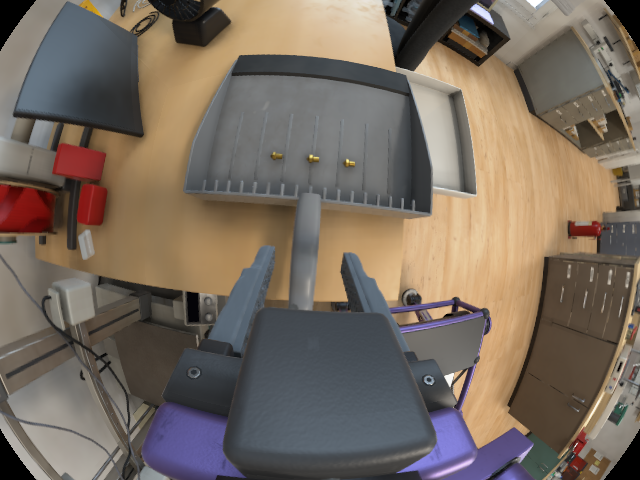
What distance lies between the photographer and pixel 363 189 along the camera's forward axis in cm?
24.1

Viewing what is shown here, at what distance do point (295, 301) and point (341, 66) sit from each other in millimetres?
294

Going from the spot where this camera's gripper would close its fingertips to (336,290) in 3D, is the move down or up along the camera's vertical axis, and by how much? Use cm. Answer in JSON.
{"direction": "down", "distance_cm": 4.2}

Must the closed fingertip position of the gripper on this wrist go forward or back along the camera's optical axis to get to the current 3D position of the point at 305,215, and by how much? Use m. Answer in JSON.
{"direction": "forward", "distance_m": 0.020}

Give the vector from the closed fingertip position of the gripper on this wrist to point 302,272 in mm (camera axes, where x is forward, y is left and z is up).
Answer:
(16, 6, -12)

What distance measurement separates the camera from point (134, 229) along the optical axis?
0.726 ft

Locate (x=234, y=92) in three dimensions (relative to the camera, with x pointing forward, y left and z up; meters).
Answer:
(0.225, 0.107, 0.185)

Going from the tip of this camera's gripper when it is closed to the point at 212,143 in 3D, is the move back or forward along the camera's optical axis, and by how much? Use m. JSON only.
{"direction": "forward", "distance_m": 0.056}

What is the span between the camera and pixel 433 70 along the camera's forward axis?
102.5 cm

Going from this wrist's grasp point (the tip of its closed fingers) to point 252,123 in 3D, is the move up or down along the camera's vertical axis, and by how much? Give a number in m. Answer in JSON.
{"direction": "up", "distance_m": 0.150}

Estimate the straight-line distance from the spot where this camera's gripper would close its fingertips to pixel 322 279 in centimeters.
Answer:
8.2

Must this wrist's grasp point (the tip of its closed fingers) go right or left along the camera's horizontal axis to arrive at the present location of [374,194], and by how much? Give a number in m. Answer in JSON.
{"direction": "right", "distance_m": 0.070}

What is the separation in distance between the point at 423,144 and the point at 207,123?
0.239 meters

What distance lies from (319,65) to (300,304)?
29.0 centimetres

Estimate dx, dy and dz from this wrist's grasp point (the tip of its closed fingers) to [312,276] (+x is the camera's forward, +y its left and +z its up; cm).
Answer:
(1.8, -0.2, -1.6)

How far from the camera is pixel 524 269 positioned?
3.671 feet

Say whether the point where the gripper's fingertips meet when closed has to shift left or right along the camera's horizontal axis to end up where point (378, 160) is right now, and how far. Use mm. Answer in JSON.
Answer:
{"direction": "right", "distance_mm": 77}

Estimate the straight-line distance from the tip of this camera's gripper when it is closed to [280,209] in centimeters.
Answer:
9.2

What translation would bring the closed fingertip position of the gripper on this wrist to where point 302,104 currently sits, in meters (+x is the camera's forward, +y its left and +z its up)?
(0.065, 0.012, 0.176)

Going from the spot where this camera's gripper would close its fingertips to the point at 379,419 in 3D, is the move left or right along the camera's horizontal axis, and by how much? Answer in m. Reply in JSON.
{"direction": "right", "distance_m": 0.017}
